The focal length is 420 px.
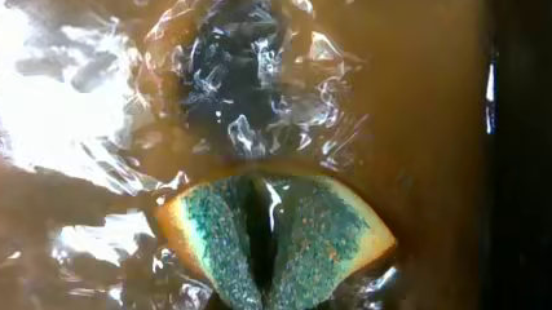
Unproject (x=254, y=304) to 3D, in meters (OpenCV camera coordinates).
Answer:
(-0.004, 0.029, 0.082)

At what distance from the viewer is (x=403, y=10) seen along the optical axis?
10.0 centimetres

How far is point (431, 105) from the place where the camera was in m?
0.10

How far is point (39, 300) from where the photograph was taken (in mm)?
99

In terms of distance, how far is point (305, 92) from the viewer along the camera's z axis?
100mm

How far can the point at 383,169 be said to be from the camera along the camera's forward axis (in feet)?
0.33

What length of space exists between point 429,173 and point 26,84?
0.322 ft

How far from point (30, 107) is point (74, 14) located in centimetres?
2.4

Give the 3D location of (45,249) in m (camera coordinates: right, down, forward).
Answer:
(-0.055, 0.022, 0.099)

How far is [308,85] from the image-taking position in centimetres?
10.0

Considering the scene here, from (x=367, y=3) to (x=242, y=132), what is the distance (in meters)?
0.04

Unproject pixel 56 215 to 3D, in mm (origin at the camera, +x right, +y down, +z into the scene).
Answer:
(-52, 14, 99)

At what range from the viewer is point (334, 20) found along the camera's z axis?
0.327 feet

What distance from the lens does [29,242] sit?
0.10 metres

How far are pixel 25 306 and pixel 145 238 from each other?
3.3 cm

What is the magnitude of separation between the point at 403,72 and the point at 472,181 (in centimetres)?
3.0

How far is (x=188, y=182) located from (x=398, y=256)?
0.174 feet

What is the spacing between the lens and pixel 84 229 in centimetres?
9.9
